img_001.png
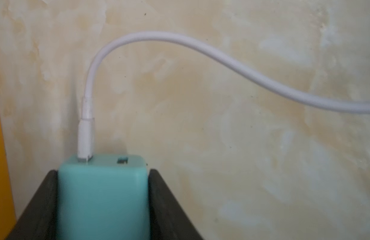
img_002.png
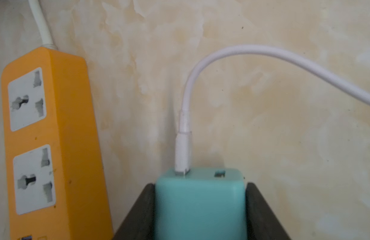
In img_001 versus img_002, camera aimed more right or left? Right
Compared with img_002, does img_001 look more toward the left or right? Right
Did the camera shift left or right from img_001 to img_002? Left
